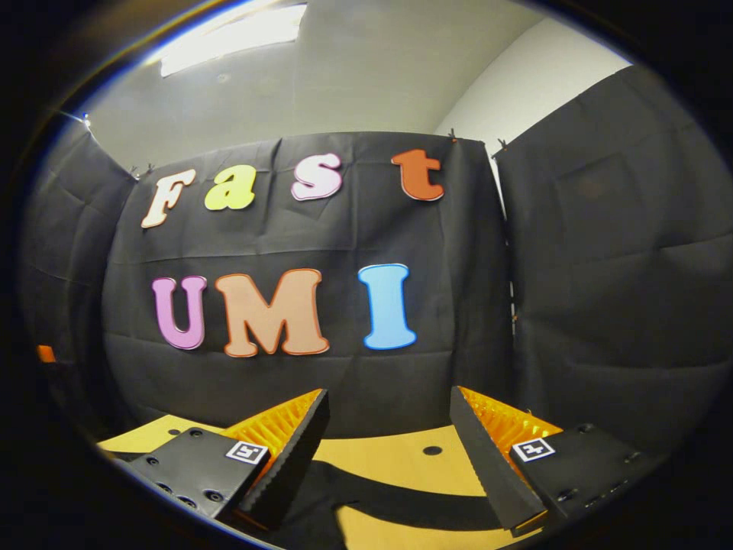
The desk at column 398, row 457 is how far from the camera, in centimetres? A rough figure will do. Its depth is about 51 centimetres.
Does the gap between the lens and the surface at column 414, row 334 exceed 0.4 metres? yes
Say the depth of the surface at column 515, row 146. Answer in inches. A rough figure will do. Close to 36 inches.
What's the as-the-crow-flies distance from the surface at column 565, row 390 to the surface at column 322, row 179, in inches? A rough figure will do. ~47 inches
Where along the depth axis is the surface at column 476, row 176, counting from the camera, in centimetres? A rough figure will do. Roughly 94 centimetres from the viewpoint.
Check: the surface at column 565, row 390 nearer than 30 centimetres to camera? no
